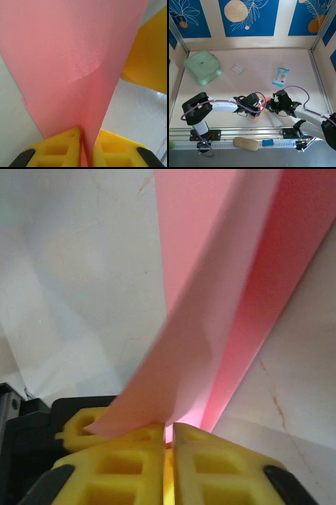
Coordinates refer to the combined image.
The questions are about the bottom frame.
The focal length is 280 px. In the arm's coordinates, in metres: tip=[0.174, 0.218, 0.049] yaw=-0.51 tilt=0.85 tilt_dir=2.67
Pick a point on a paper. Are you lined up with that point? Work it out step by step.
Paper: pixel (222, 309)
Going straight down, the gripper lands at: (236, 388)
Error right in the picture ≈ -0.003 m
Error up in the picture ≈ 0.038 m
Picture right, in the arm's axes = (cos(yaw), sin(yaw)) = (cos(-0.51), sin(-0.51)) = (0.873, -0.488)
Picture up, in the arm's axes = (-sin(yaw), cos(yaw)) = (0.488, 0.873)
Move = error right × picture right + error up × picture up = -0.003 × (0.873, -0.488) + 0.038 × (0.488, 0.873) = (0.016, 0.035) m
New position = tip + move = (0.174, 0.218) + (0.016, 0.035) = (0.190, 0.253) m
Distance to move = √(0.016² + 0.035²) = 0.038 m
Lined up (within 0.02 m)? 0.038 ≥ 0.02, so no
